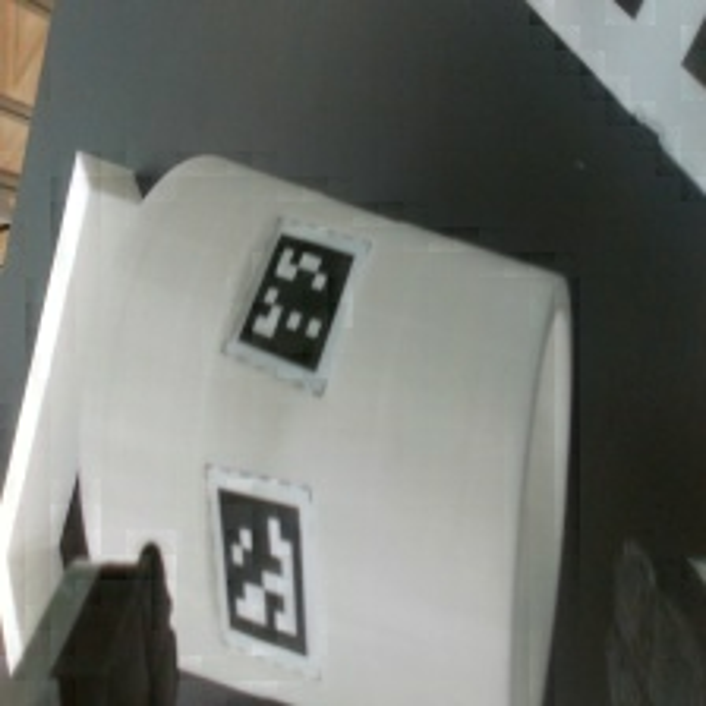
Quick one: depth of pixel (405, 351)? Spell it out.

Ten centimetres

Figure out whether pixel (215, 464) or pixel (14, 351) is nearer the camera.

Pixel (215, 464)

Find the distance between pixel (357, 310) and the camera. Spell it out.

Eleven centimetres

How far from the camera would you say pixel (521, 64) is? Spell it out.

Fifteen centimetres

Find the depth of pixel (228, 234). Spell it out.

Twelve centimetres

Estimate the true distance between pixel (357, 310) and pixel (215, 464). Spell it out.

Four centimetres

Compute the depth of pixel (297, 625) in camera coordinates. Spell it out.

Eleven centimetres

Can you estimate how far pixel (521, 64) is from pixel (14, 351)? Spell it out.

Thirty-eight centimetres

